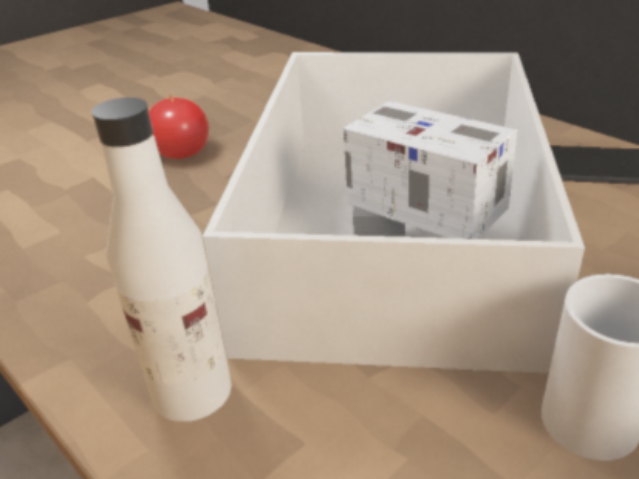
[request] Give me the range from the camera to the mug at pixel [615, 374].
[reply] 37.6 centimetres or so.
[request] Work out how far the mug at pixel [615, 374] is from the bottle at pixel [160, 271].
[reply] approx 28.1 centimetres
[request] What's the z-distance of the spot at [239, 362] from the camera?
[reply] I'd estimate 51.8 centimetres.
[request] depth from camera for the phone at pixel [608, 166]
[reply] I'd say 72.7 centimetres.
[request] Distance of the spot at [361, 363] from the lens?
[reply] I'd say 50.7 centimetres.
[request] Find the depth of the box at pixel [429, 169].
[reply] Approximately 52.5 centimetres.
